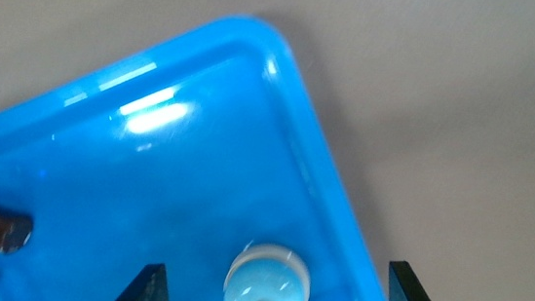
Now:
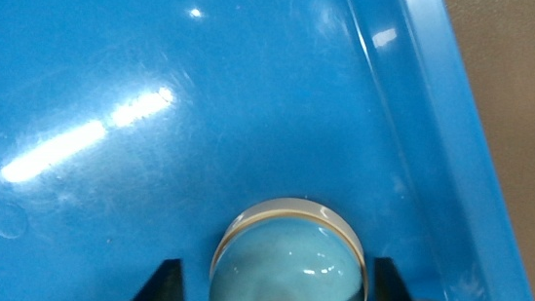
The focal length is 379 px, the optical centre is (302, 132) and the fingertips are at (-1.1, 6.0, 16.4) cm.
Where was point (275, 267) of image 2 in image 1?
[259, 284]
